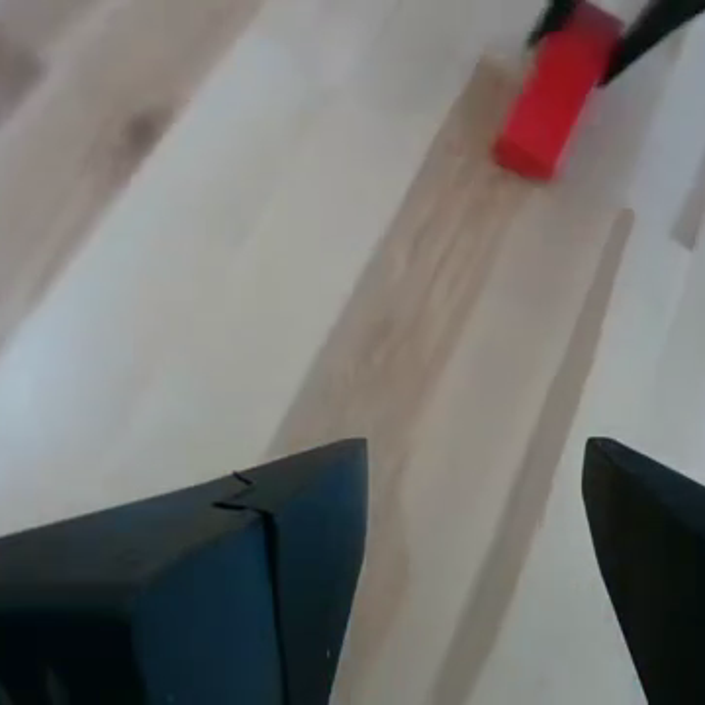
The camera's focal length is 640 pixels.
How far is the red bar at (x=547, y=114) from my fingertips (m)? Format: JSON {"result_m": 0.211}
